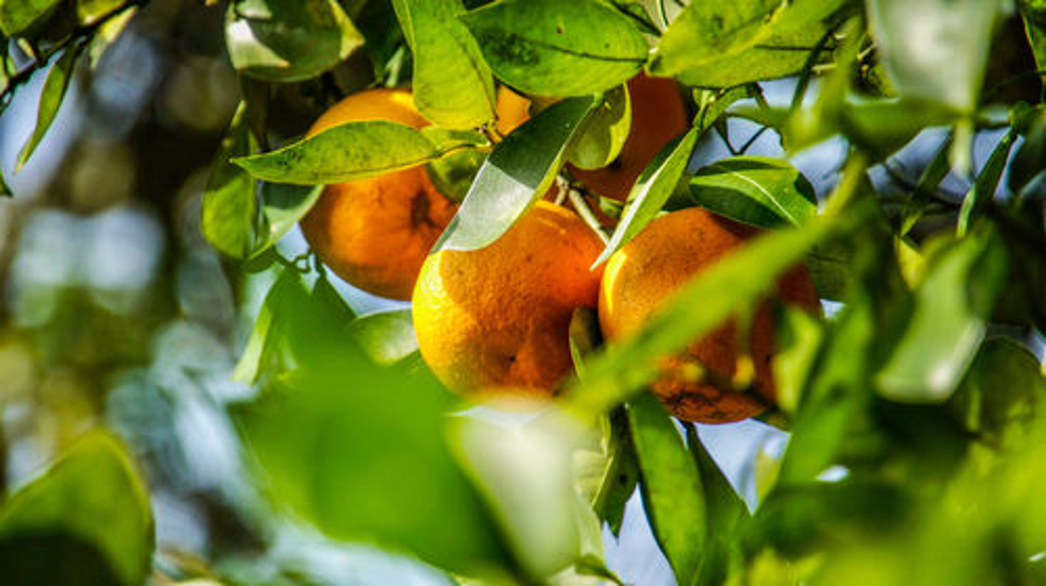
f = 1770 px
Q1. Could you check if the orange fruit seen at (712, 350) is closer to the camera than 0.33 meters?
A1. nope

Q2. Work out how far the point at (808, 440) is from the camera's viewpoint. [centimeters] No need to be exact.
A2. 38

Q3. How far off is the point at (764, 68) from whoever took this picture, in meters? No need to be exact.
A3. 0.55

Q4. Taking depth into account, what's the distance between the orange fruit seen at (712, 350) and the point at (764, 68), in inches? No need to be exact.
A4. 4

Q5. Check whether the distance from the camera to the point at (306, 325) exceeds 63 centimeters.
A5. nope

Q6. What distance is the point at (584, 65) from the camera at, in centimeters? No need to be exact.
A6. 55

